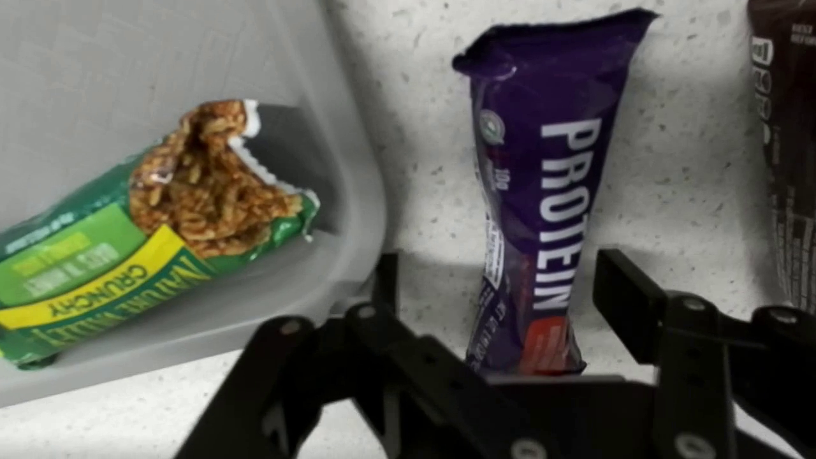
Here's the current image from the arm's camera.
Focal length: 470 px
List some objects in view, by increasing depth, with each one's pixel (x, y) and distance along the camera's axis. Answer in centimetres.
- purple protein bar: [546, 99], 11.1 cm
- gray plastic bin: [320, 143], 13.2 cm

